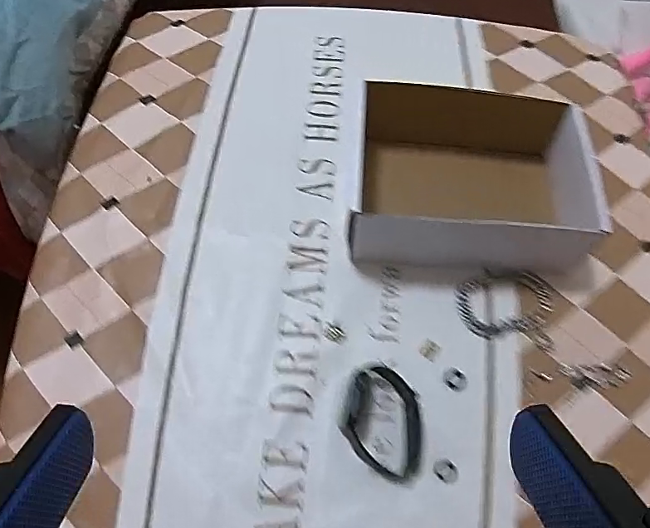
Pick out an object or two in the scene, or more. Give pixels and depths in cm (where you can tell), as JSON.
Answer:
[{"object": "patterned table", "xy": [128, 160], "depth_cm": 42.3}, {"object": "empty white cardboard box", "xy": [476, 193], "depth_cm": 40.5}, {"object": "thin silver necklace", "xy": [584, 374]}, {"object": "silver chain bracelet", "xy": [503, 306]}, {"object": "black band", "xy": [382, 430]}]

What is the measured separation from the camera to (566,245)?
333 millimetres

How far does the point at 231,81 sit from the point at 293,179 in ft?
0.44

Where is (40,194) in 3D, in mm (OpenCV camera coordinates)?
(-315, -77, 499)

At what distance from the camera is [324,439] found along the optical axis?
1.067 ft

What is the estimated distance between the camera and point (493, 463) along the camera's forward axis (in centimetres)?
31.6

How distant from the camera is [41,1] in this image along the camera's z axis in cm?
39.7

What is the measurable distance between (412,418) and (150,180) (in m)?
0.28

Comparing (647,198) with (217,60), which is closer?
(647,198)

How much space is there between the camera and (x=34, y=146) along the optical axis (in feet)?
1.44

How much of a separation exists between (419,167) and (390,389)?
186mm

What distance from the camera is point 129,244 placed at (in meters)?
0.39

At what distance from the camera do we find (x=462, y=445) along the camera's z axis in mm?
323

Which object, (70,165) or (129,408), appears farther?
(70,165)

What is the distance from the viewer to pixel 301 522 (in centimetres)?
30.1

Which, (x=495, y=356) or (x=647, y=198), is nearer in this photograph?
(x=495, y=356)

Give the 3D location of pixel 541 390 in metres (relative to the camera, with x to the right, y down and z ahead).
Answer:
(0.157, 0.091, 0.338)

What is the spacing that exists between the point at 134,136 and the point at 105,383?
0.744ft
